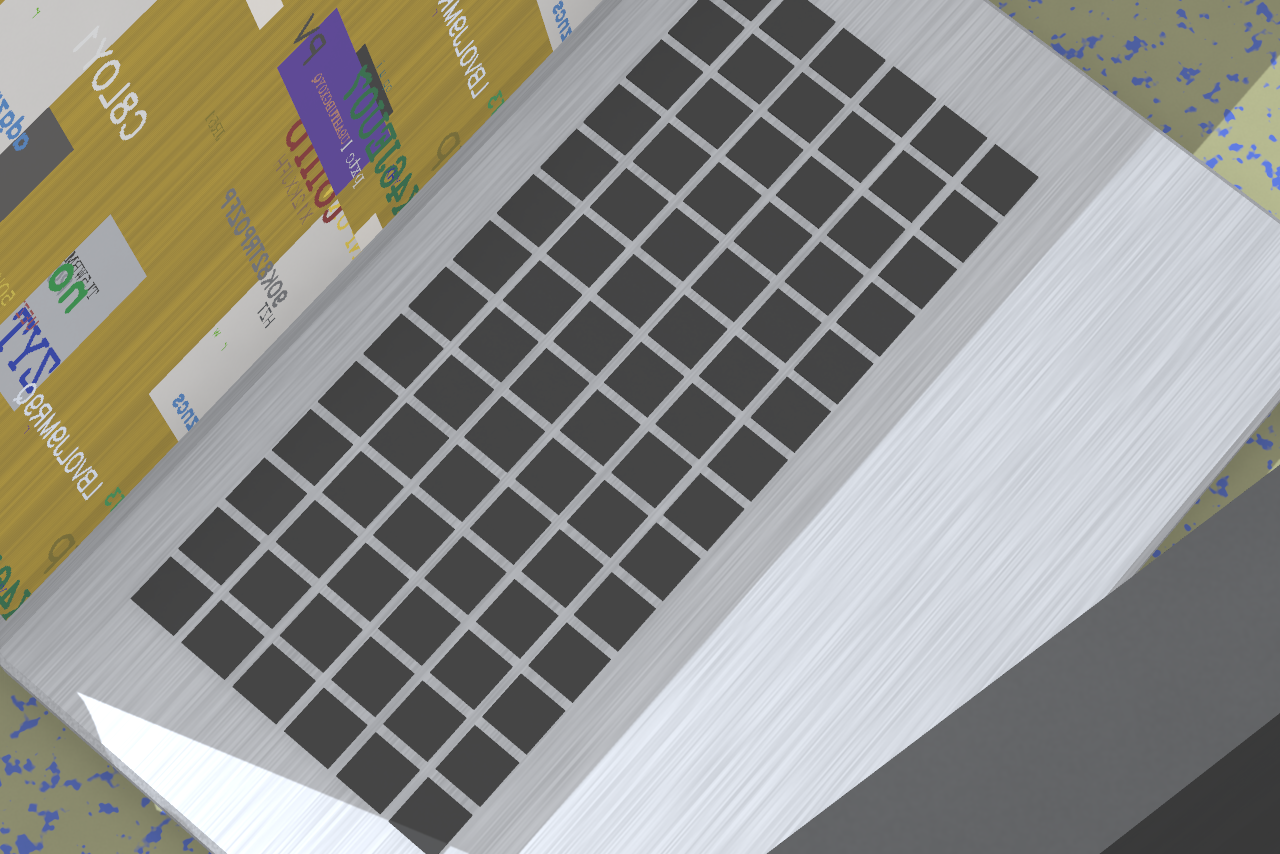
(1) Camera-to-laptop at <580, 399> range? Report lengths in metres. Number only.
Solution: 0.880
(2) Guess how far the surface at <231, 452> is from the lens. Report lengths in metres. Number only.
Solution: 0.873
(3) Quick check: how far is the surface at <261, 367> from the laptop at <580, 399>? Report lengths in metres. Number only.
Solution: 0.090
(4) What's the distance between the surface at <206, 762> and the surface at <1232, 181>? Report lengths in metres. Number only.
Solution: 0.342
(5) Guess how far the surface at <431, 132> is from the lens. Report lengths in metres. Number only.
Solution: 0.878
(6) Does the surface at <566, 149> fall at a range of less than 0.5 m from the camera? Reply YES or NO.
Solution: NO
